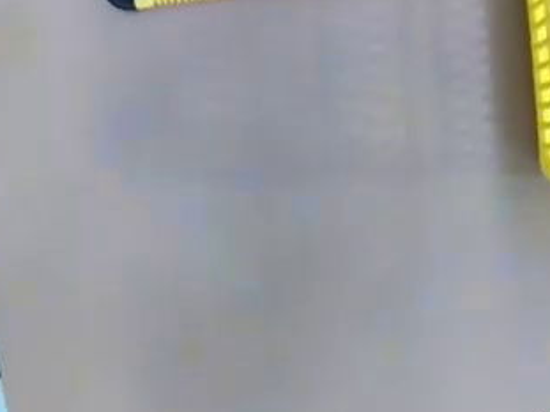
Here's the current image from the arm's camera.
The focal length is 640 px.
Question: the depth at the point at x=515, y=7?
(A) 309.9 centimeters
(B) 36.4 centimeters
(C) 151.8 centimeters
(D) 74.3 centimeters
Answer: B

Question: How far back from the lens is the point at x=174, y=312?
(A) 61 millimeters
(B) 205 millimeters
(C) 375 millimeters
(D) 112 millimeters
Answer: C

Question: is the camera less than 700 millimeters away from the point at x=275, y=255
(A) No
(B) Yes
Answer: B

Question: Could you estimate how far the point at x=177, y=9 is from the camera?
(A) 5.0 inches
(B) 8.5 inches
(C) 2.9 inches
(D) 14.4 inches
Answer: D

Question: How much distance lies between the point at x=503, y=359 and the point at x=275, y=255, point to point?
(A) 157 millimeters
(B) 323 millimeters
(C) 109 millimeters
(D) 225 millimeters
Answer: A

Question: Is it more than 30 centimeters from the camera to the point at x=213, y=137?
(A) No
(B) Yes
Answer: B

